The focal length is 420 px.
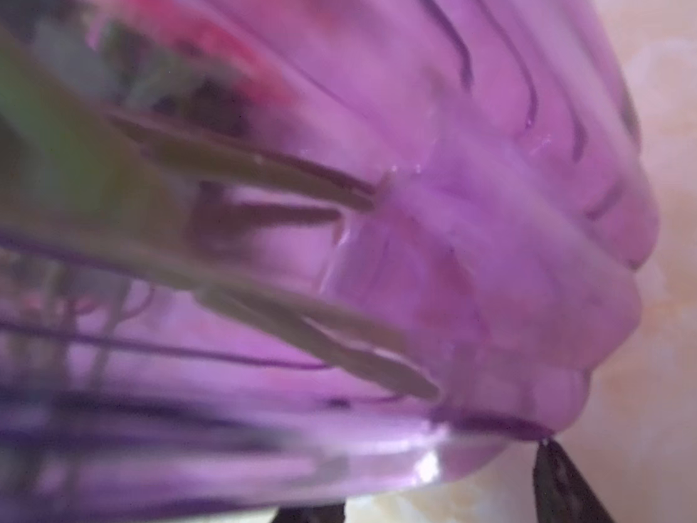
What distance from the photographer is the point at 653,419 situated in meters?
0.087

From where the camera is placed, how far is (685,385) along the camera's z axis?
3.31 inches

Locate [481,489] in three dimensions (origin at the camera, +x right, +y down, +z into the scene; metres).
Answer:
(0.036, 0.056, 0.110)

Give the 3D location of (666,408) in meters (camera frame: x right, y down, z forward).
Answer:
(0.073, 0.032, 0.086)

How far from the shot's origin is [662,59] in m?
0.096

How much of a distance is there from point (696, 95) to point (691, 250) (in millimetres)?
39

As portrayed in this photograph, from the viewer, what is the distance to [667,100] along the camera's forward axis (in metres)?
0.094

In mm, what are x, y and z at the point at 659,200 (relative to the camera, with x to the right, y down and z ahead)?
(78, -14, 92)

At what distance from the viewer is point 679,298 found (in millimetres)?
87

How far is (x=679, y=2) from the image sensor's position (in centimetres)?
9.5

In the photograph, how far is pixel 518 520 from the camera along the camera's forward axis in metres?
0.103

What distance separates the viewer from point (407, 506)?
123 millimetres

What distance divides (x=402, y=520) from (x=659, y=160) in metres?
0.116

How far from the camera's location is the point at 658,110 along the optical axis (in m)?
0.095
